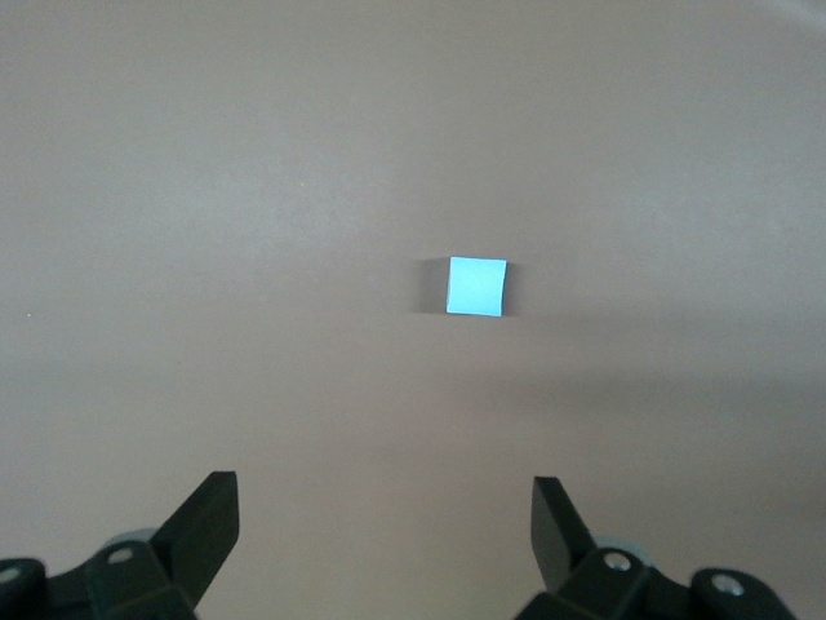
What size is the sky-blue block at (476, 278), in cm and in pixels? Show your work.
Real span ≈ 6.2 cm
Endpoints: (474, 315), (478, 258)
Apparent span = √((478 − 474)² + (315 − 258)²) = 57 px
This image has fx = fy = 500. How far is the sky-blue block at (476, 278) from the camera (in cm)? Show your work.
Depth = focal length × real span ÷ apparent span = 500 × 6.2 ÷ 57 = 54.4 cm
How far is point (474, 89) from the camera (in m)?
0.580
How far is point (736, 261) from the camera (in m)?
0.593
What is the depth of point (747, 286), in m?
0.596
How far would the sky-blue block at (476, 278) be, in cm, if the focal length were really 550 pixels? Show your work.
Depth = focal length × real span ÷ apparent span = 550 × 6.2 ÷ 57 = 59.8 cm
